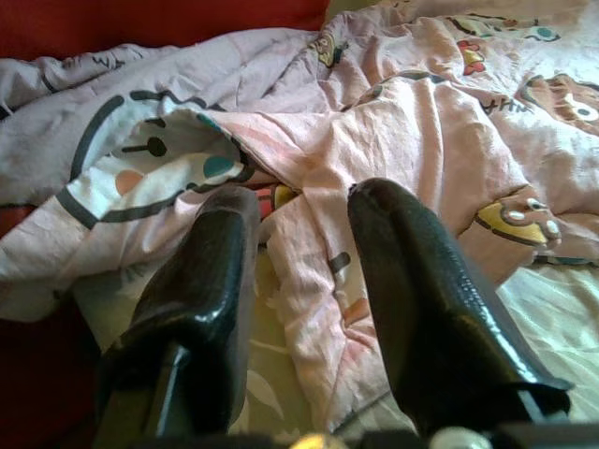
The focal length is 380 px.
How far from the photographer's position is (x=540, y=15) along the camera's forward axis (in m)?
0.842

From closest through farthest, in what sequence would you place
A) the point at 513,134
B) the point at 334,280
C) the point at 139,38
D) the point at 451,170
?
the point at 334,280
the point at 451,170
the point at 513,134
the point at 139,38

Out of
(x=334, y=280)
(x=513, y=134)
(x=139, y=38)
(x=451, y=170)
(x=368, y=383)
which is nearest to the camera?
(x=368, y=383)

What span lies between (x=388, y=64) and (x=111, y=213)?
48.5 cm

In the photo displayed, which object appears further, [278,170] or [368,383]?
[278,170]

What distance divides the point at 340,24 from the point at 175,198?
0.545 meters

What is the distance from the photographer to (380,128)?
1.127 feet

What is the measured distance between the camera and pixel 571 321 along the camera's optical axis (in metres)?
0.300

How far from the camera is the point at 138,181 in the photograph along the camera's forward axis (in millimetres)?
332

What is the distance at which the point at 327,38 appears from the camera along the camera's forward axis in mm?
653

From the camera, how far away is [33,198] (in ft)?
1.093

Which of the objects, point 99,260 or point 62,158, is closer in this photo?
point 99,260

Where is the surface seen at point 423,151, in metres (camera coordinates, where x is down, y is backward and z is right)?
(-0.063, -0.342, 0.116)

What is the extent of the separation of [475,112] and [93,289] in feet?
1.296

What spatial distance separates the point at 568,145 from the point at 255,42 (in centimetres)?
43.1

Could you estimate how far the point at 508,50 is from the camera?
2.328 ft

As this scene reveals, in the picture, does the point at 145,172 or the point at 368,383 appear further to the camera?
the point at 145,172

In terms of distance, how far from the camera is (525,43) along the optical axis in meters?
0.741

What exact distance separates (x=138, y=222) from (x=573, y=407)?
0.346 m

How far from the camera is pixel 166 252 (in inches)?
12.50

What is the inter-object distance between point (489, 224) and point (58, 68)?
1.475 ft

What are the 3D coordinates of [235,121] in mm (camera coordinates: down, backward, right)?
(-92, -350, -57)

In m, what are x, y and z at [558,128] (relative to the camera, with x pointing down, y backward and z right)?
(-0.094, -0.383, 0.271)
